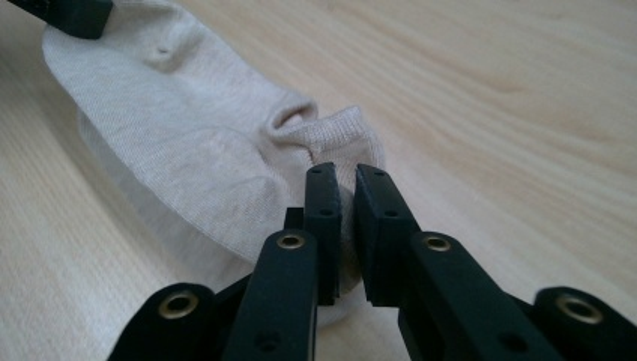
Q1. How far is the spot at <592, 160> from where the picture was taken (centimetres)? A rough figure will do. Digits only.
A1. 16

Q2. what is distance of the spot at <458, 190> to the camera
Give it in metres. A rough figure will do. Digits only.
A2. 0.15

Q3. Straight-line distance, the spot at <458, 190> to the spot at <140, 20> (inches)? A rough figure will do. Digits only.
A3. 7

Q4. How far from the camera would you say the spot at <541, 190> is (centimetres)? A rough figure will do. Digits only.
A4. 15

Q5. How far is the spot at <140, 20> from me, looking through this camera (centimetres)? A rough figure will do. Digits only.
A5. 15

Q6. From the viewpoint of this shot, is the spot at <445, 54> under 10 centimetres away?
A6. no

